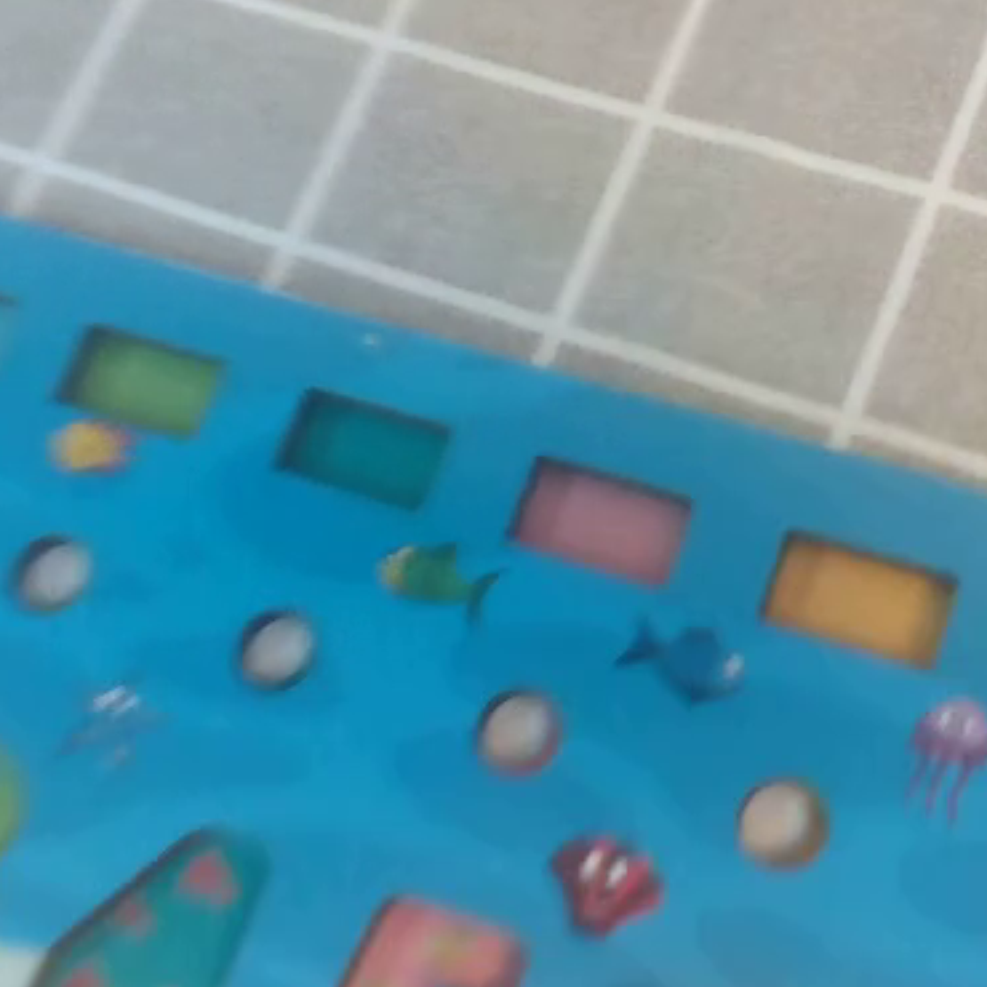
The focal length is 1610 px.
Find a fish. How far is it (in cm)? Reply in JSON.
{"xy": [702, 670], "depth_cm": 22.4}
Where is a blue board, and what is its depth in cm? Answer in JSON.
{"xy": [342, 796], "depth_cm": 22.8}
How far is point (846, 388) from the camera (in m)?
0.240
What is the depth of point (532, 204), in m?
0.257
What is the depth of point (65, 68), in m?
0.281
